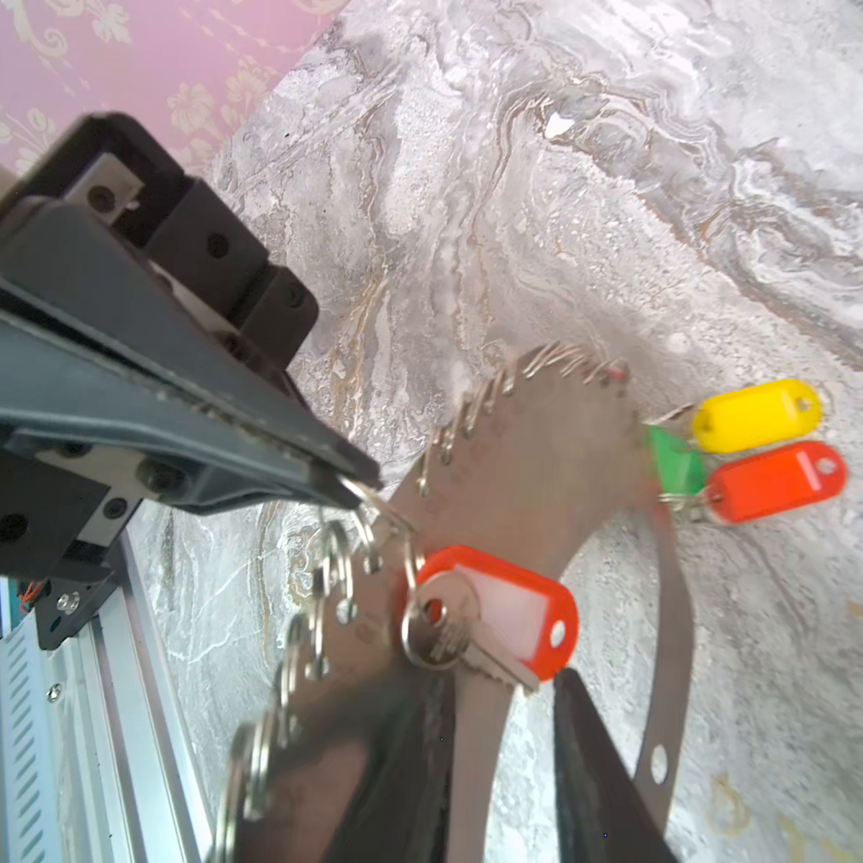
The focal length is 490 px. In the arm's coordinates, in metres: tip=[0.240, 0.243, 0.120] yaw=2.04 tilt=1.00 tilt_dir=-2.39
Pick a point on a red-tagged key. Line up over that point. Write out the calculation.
Red-tagged key: at (493, 621)
Going straight down, the gripper lands at: (500, 696)
Gap right in the image ≈ 0.001 m
Gap up in the image ≈ 0.013 m
Image right, in the arm's axes = (cos(yaw), sin(yaw)) = (cos(2.04), sin(2.04)) = (-0.452, 0.892)
Image up, in the arm's axes = (-sin(yaw), cos(yaw)) = (-0.892, -0.452)
Move = gap right · image right + gap up · image up = 0.001 · (-0.452, 0.892) + 0.013 · (-0.892, -0.452) = (-0.012, -0.005) m
Target = tip + move = (0.240, 0.243) + (-0.012, -0.005) = (0.228, 0.238) m
Distance to move = √((-0.012)² + (-0.005)²) = 0.013 m
Lined up to begin with (within 0.02 m)? 0.013 < 0.02, so yes
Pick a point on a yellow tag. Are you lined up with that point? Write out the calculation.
Yellow tag: at (759, 414)
Going straight down, the gripper lands at: (500, 696)
Gap right in the image ≈ 0.070 m
Gap up in the image ≈ 0.087 m
Image right, in the arm's axes = (cos(yaw), sin(yaw)) = (cos(2.04), sin(2.04)) = (-0.452, 0.892)
Image up, in the arm's axes = (-sin(yaw), cos(yaw)) = (-0.892, -0.452)
Move = gap right · image right + gap up · image up = 0.070 · (-0.452, 0.892) + 0.087 · (-0.892, -0.452) = (-0.109, 0.023) m
Target = tip + move = (0.240, 0.243) + (-0.109, 0.023) = (0.131, 0.266) m
Distance to move = √((-0.109)² + 0.023²) = 0.111 m
Lined up (within 0.02 m)? 0.111 ≥ 0.02, so no
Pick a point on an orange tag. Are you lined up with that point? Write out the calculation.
Orange tag: at (777, 482)
Going straight down, the gripper lands at: (500, 696)
Gap right in the image ≈ 0.071 m
Gap up in the image ≈ 0.063 m
Image right, in the arm's axes = (cos(yaw), sin(yaw)) = (cos(2.04), sin(2.04)) = (-0.452, 0.892)
Image up, in the arm's axes = (-sin(yaw), cos(yaw)) = (-0.892, -0.452)
Move = gap right · image right + gap up · image up = 0.071 · (-0.452, 0.892) + 0.063 · (-0.892, -0.452) = (-0.088, 0.035) m
Target = tip + move = (0.240, 0.243) + (-0.088, 0.035) = (0.152, 0.278) m
Distance to move = √((-0.088)² + 0.035²) = 0.095 m
Lined up (within 0.02 m)? 0.095 ≥ 0.02, so no
